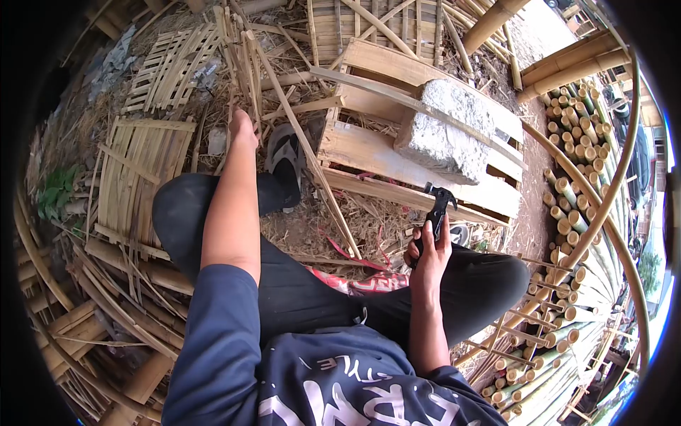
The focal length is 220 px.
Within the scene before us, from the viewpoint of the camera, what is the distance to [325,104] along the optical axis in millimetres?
355

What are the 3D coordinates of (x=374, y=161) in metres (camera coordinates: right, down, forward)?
(0.058, -0.120, 0.434)

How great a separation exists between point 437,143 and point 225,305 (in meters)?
0.410

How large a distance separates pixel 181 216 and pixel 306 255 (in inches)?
20.59

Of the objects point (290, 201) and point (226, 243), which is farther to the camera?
point (290, 201)

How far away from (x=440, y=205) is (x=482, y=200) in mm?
215

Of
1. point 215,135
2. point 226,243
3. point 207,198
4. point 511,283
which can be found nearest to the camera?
point 226,243

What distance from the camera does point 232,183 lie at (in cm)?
30.2

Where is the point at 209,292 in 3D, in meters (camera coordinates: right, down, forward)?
(-0.146, 0.077, 0.190)

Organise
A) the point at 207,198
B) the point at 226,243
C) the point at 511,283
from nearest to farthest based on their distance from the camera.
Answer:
1. the point at 226,243
2. the point at 207,198
3. the point at 511,283

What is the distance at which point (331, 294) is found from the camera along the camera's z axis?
0.426 meters

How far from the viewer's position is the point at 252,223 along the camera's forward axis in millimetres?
301

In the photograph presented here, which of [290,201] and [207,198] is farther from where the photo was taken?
[290,201]

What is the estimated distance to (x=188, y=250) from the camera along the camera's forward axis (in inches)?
10.40

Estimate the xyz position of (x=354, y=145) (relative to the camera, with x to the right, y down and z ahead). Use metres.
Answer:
(0.017, -0.154, 0.431)

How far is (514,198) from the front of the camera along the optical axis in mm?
511

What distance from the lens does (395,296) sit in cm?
45.1

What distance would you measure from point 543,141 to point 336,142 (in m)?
1.274

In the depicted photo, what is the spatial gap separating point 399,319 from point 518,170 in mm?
551

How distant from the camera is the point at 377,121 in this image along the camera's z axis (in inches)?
30.30

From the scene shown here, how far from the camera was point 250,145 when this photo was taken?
1.214 feet

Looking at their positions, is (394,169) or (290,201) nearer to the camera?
(394,169)

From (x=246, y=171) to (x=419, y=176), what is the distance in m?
0.353
